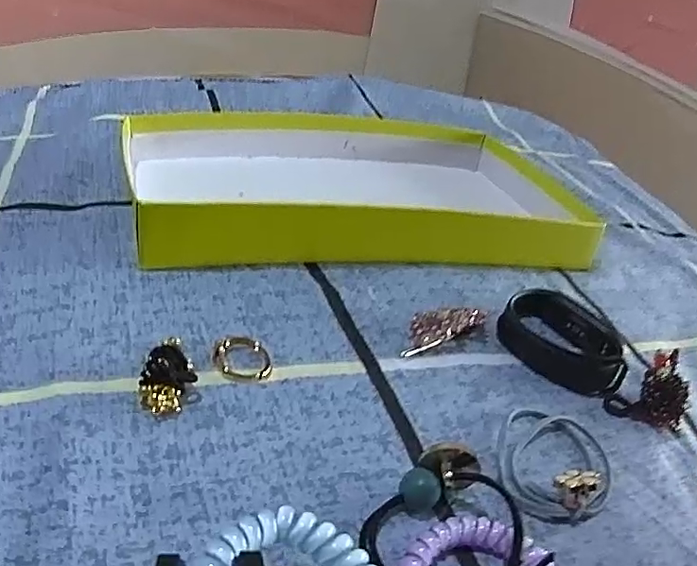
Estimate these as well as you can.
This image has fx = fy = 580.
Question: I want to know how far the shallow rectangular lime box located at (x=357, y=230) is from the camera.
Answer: 11.1 inches

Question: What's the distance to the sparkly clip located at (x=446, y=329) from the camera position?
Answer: 10.1 inches

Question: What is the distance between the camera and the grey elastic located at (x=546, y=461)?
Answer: 8.0 inches

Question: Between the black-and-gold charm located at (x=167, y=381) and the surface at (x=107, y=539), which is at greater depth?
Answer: the black-and-gold charm located at (x=167, y=381)

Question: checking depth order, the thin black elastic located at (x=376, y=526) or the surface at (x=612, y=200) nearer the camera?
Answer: the thin black elastic located at (x=376, y=526)

